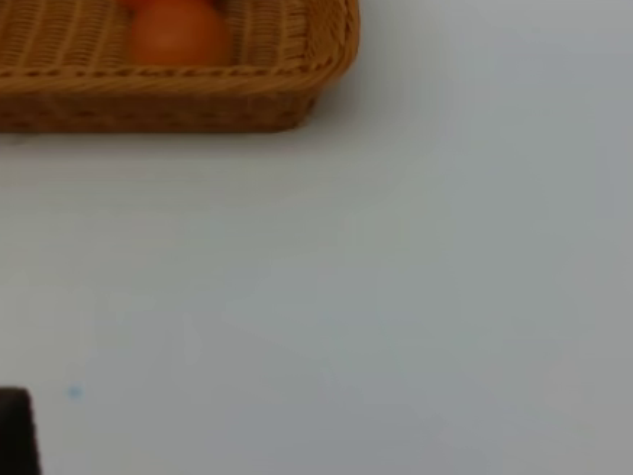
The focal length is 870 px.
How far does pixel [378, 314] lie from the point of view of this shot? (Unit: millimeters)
~458 millimeters
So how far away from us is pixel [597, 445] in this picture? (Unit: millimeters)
~409 millimeters
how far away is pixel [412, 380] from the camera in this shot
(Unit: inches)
~17 inches
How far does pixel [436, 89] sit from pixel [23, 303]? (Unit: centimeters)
~29 centimeters
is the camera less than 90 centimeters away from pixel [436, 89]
yep
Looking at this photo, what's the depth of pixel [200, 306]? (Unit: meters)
~0.46 meters
